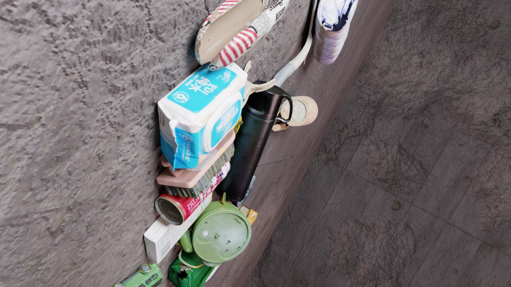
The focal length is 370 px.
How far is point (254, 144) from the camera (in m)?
0.68
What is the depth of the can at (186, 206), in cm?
57.8
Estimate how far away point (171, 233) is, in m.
0.62
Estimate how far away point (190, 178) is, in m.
0.50
